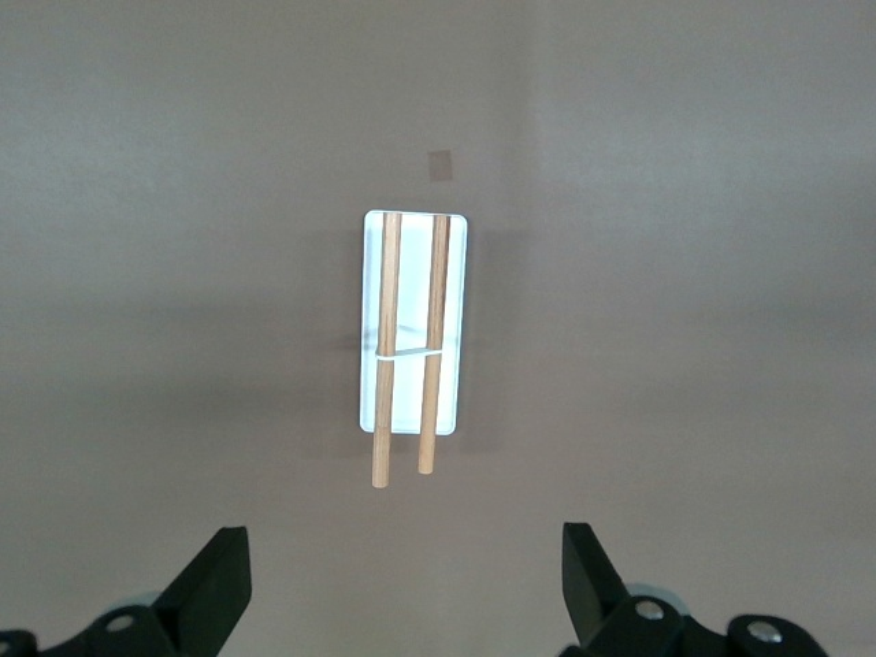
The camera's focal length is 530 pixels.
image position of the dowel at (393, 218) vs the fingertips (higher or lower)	higher
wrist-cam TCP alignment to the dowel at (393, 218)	left: 1 inch, up: 5 inches
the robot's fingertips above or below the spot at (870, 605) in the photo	above
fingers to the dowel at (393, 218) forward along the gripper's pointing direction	10 inches
